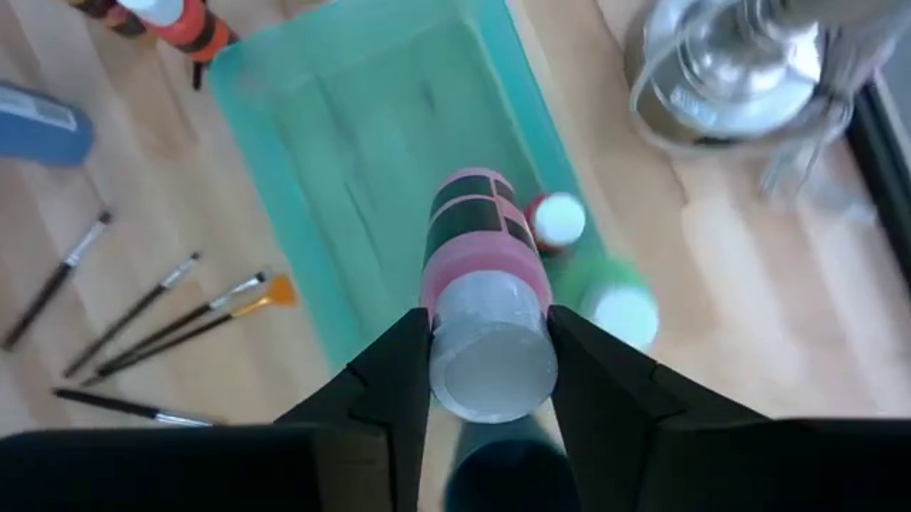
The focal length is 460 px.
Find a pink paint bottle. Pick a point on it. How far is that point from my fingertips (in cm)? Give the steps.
Where the fingertips would meet: pixel (497, 331), depth ≈ 10.9 cm
Pink paint bottle: pixel (486, 289), depth ≈ 10.0 cm
Ahead = object depth - fingertip depth = 10.0 - 10.9 = -0.9 cm
Right of the fingertips ≈ -0.3 cm
Down from the fingertips ≈ -1.1 cm
Straight-line distance = √(ahead² + right² + down²) = √((-0.9)² + (-0.3)² + (-1.1)²) = 1.5 cm
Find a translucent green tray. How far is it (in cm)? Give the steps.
Position in the image: (377, 94)
Edge pixels: (268, 214), (541, 99)
Apparent size = √((541 - 268)² + (214 - 99)²) = 296 px
Real size ≈ 22.3 cm
Distance from the camera = focal length × real size / apparent size = 460 × 22.3 / 296 = 34.7 cm
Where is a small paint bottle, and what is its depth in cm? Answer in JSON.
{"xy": [204, 33], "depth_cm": 28.5}
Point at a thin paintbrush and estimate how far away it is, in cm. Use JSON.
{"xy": [181, 270], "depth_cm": 34.5}
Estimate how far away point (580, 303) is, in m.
0.203
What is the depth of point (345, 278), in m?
0.349
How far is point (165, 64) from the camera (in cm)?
34.3
